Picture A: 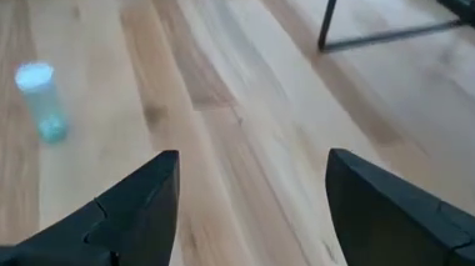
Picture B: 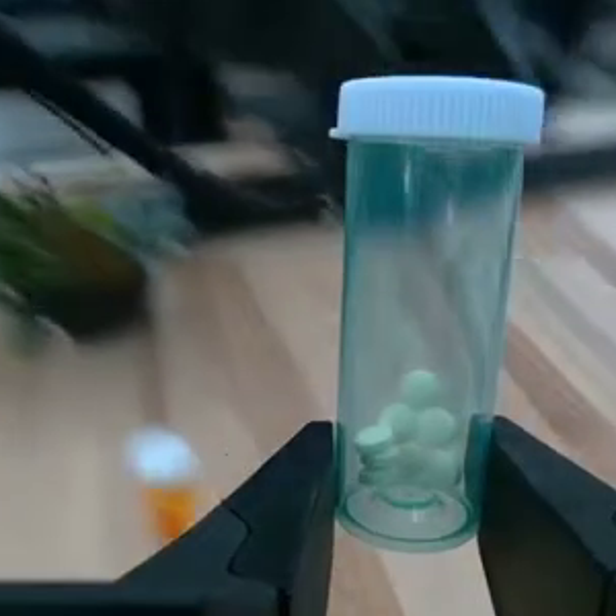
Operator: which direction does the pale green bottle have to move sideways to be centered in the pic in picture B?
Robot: Left
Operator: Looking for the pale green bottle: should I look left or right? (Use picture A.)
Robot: Left
